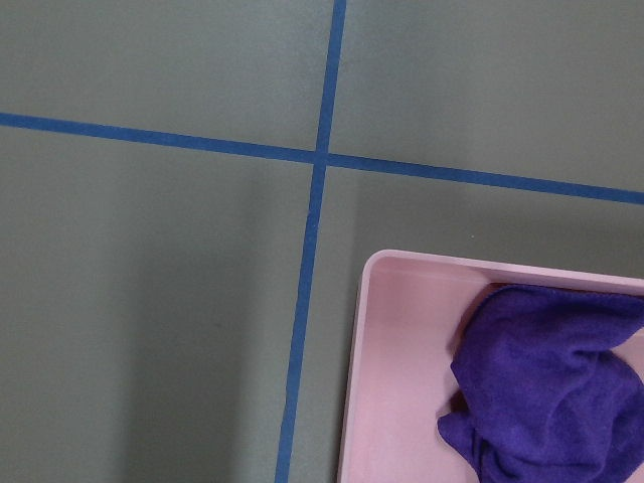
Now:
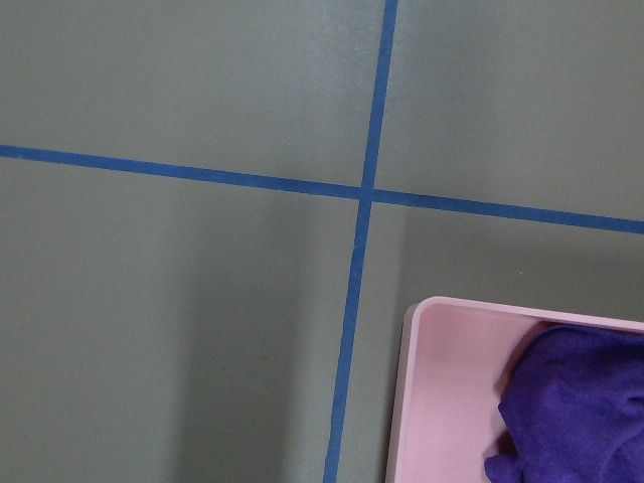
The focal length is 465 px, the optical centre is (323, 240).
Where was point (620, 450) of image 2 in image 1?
[565, 402]
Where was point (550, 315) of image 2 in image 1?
[501, 267]
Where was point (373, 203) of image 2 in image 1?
[328, 167]
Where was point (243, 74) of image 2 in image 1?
[192, 34]
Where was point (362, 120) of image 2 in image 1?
[316, 83]
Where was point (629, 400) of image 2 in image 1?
[573, 354]
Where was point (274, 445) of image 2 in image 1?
[228, 413]
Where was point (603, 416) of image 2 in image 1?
[549, 369]
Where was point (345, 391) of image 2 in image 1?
[300, 357]
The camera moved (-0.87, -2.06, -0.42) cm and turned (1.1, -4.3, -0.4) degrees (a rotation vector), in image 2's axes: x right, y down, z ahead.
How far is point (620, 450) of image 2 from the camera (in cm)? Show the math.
Same point in image 1: (565, 402)
Lens distortion: small
Corrected for the turn = (565, 402) rotated by (-1.1, 4.3, 0.4) degrees = (612, 421)
Shift in y = 421 − 450 = -29 px
Pixels from centre = 421 − 240 = 181 px
Depth = (focal length × move down − pixels from centre × move ahead) / shift = (465 × (-2.06) − 181 × (-0.42)) / (-29) = (-957.9 − (-76.02)) / (-29) = -881.88 / (-29) = 30.4 cm
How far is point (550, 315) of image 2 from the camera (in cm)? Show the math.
Same point in image 1: (501, 267)
Lens distortion: small
Corrected for the turn = (501, 267) rotated by (-1.1, 4.3, 0.4) degrees = (542, 278)
Shift in y = 278 − 315 = -37 px
Pixels from centre = 278 − 240 = 38 px
Depth = (focal length × move down − pixels from centre × move ahead) / shift = (465 × (-2.06) − 38 × (-0.42)) / (-37) = (-957.9 − (-15.96)) / (-37) = -941.94 / (-37) = 25.5 cm
